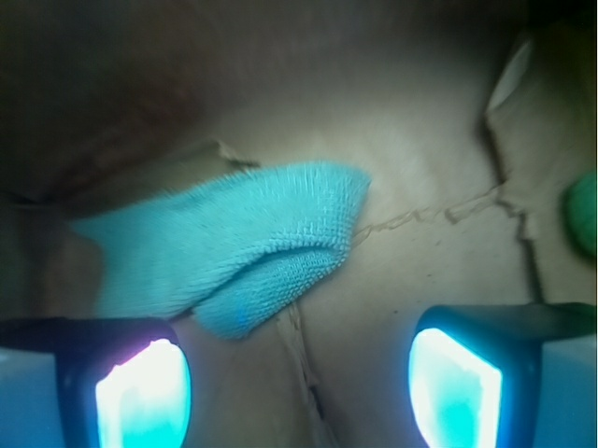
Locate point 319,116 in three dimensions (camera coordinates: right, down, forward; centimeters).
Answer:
(1.6, -5.1, 14.0)

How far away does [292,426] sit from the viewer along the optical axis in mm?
127

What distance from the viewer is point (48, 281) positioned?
134 mm

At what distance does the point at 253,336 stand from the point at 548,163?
15.4cm

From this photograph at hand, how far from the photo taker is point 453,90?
139 millimetres

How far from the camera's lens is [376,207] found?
139 millimetres

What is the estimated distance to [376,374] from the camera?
12.7cm

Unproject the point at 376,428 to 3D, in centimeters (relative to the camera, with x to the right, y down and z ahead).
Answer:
(3.8, 8.4, 12.4)

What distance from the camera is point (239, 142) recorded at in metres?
0.140

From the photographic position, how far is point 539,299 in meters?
0.122

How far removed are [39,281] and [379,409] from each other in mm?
159

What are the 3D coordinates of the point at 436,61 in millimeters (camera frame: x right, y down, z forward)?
(70, -76, 135)

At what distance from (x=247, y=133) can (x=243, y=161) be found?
0.043 feet

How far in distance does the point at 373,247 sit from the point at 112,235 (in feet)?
0.388

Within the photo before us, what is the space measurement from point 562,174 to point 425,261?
0.077 meters

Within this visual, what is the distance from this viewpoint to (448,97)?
14.0cm

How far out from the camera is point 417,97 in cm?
14.0

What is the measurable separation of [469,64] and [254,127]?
105mm
